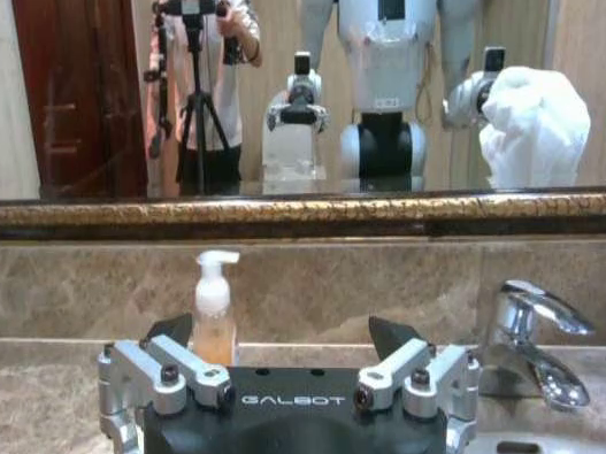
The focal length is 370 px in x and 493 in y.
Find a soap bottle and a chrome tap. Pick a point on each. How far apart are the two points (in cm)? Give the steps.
Soap bottle: pixel (215, 330), depth ≈ 44.3 cm
Chrome tap: pixel (516, 369), depth ≈ 43.1 cm
Difference in the image plane ≈ 35.5 cm
Depth difference = 44.3 - 43.1 = 1.2 cm
Distance = √(difference in the image plane² + depth difference²) = √(35.5² + 1.2²) = 35.5 cm
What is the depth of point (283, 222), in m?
0.525
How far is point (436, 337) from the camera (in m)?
0.545
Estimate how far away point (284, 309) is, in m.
0.557
